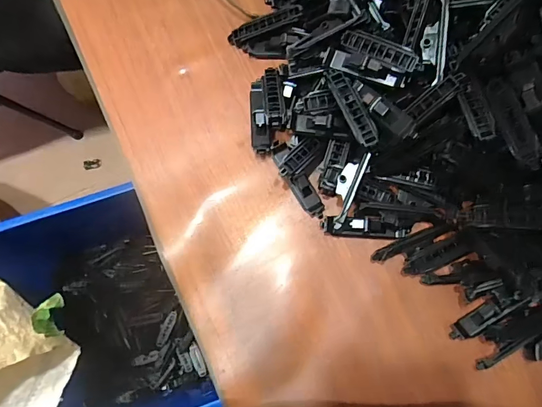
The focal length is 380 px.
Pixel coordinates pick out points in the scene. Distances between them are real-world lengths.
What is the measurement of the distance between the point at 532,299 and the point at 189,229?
311 millimetres

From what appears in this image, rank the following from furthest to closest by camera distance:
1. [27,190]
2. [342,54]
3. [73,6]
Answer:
[27,190], [73,6], [342,54]

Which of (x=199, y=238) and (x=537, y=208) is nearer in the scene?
(x=537, y=208)

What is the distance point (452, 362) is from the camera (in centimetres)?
32.7

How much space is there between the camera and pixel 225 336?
34.3cm

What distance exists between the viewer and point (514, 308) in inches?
12.42

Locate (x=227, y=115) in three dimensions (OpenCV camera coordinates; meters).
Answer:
(-0.043, -0.088, 0.390)

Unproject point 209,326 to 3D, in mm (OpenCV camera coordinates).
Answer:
(-56, 113, 346)

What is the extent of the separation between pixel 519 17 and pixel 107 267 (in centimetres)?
88.0

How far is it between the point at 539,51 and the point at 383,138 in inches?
4.88

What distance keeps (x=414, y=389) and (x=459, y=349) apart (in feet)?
0.17

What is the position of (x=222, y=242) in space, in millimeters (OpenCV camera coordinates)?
(-45, 37, 360)

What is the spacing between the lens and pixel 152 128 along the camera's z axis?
0.39 meters

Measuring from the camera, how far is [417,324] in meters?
0.34

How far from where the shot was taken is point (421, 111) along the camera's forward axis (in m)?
0.31

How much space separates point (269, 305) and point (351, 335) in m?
0.08

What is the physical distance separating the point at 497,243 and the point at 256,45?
294 millimetres

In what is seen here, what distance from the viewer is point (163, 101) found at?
394mm

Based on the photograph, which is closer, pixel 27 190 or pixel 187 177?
pixel 187 177

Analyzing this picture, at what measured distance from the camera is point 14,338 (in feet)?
1.82

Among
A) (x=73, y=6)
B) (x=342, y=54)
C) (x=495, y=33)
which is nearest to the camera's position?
(x=495, y=33)

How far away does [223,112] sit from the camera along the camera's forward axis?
39.1 centimetres

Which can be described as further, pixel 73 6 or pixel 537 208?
pixel 73 6
